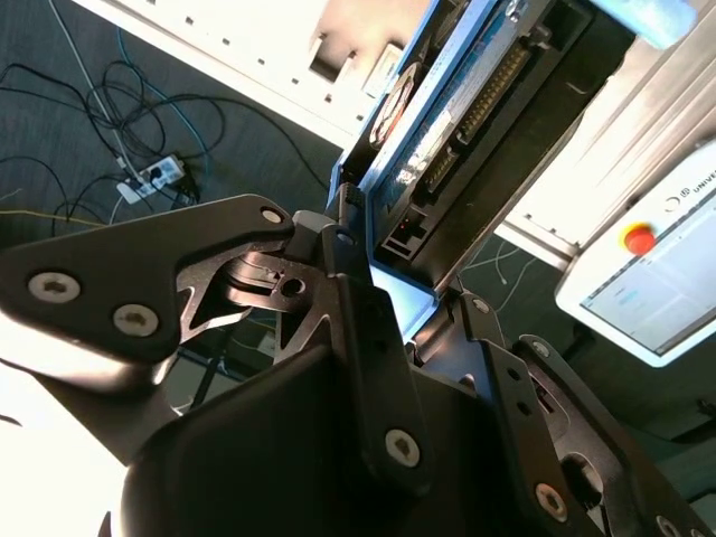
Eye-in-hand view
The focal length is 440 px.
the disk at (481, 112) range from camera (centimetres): 11.6
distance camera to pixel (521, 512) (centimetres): 7.0
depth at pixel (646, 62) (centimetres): 44.8
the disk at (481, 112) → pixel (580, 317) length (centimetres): 54.9
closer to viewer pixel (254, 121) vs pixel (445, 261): pixel (445, 261)
